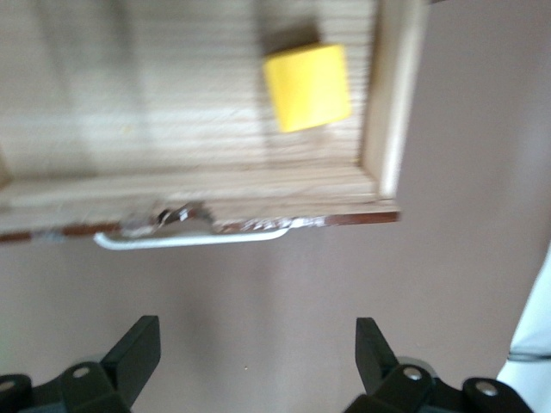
Along the approach direction, how far must the gripper still advance to reach the white handle @ 115,243? -> Approximately 0.13 metres
Robot, how far forward along the approach axis is the drawer @ 139,126 from your fingertips? -> Approximately 0.11 metres
Tell me whether the drawer @ 139,126 is left or right of the end effector. -> Left
Which way should the end effector shift to line up with the white handle @ 115,243, left or right? -> Left
Vertical offset of the drawer @ 139,126 w.r.t. gripper axis, gripper frame. -> Up by 0.12 metres
